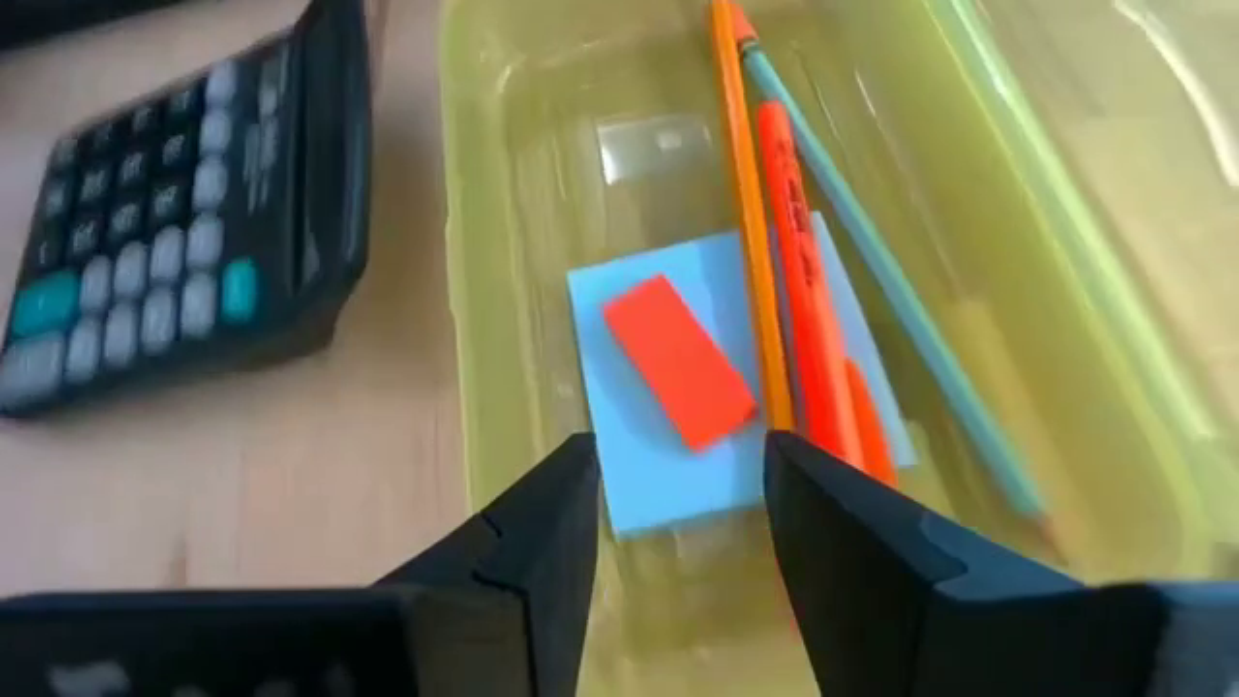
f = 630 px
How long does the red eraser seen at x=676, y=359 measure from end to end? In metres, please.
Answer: 0.047 m
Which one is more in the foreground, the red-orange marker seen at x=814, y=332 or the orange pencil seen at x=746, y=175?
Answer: The red-orange marker
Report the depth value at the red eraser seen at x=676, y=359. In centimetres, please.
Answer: 16.1 cm
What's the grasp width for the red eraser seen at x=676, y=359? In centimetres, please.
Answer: 2.0 cm
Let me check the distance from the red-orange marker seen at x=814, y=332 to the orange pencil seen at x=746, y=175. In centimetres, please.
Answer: 5.3 cm
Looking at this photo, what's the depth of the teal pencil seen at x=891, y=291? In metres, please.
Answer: 0.166 m
